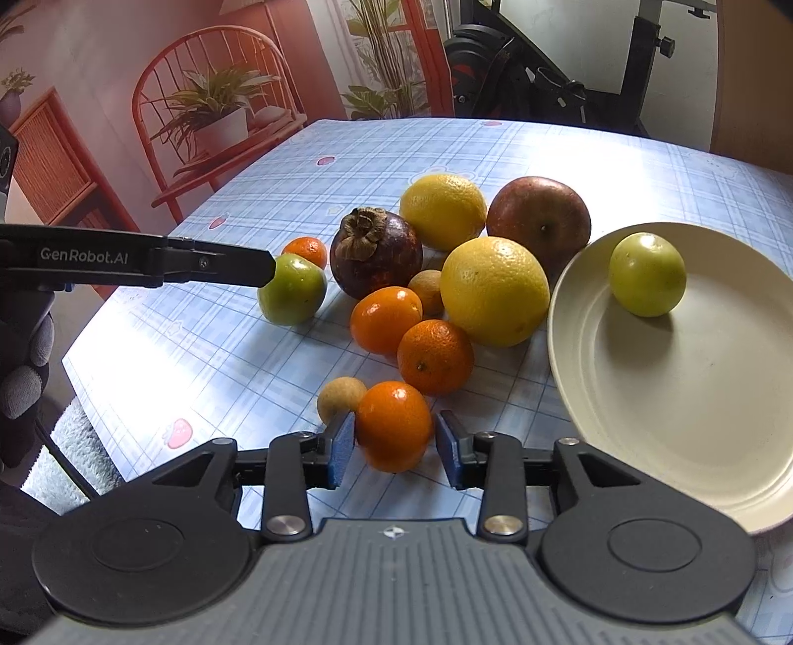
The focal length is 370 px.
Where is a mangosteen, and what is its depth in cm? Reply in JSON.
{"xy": [377, 253], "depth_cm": 21.8}
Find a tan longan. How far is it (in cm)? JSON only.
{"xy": [341, 398], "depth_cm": 14.4}
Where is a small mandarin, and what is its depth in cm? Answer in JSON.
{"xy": [394, 427], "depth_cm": 13.0}
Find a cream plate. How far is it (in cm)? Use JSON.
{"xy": [694, 422], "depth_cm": 13.8}
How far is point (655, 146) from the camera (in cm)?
32.3
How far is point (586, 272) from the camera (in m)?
0.198
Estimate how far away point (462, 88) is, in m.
1.129
